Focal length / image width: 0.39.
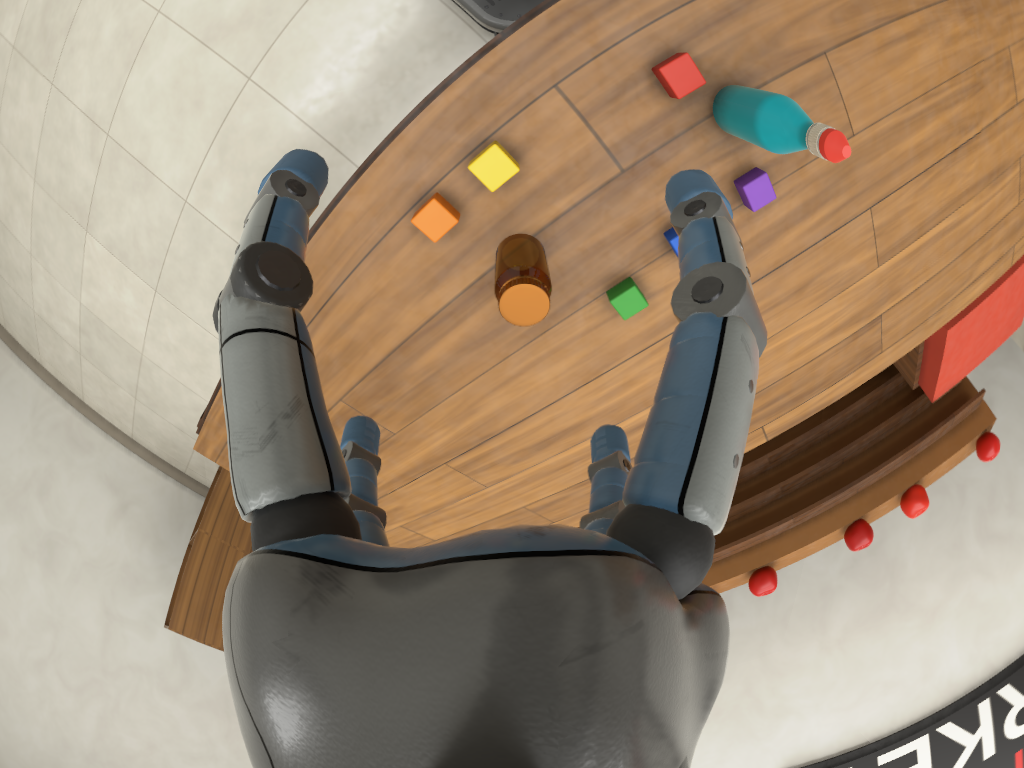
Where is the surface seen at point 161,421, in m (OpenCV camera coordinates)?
(-2.585, 0.277, 2.104)

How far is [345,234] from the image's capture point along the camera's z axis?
1.610 ft

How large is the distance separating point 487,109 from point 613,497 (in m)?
0.447

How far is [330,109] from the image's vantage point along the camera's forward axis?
3.246ft

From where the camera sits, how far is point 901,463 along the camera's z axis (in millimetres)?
1218

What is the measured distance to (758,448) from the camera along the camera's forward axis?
6.232ft

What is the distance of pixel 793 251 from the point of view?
1.644 feet

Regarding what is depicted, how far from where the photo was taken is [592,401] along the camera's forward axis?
736 millimetres

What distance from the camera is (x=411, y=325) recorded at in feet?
1.989

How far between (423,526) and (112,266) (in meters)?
2.100

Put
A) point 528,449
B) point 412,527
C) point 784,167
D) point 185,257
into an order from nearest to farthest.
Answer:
1. point 784,167
2. point 528,449
3. point 412,527
4. point 185,257

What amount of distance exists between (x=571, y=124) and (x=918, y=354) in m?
1.659

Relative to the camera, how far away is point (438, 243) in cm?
51.0

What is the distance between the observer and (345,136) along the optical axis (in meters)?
1.065

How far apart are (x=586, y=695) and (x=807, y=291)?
2.500 feet

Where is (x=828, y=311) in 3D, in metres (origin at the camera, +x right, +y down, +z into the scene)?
(0.604, -0.138, 0.578)

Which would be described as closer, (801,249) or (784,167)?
(784,167)

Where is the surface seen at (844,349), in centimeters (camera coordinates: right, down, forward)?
(72.0, -7.5, 64.4)

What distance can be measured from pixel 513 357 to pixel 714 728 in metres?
2.897

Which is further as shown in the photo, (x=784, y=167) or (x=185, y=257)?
(x=185, y=257)

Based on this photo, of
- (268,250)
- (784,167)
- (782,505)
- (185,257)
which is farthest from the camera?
(782,505)

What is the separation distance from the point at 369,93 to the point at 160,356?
1.929 meters

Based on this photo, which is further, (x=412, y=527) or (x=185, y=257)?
(x=185, y=257)
